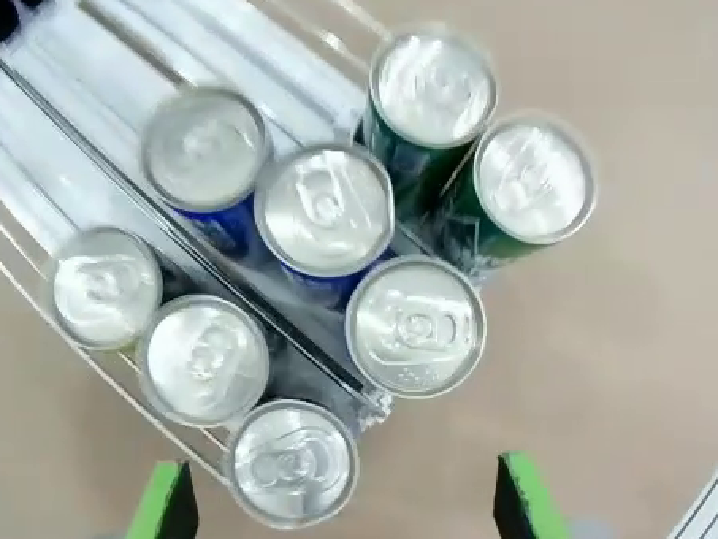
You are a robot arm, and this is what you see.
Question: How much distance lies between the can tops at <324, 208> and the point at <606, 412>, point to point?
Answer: 0.256m.

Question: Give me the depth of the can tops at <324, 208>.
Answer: 0.210m.

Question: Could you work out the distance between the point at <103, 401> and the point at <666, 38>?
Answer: 0.494m.

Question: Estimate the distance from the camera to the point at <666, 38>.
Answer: 0.386m.

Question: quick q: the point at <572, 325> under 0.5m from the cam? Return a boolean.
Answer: True

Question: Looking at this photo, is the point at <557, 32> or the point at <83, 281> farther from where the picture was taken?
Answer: The point at <557, 32>.

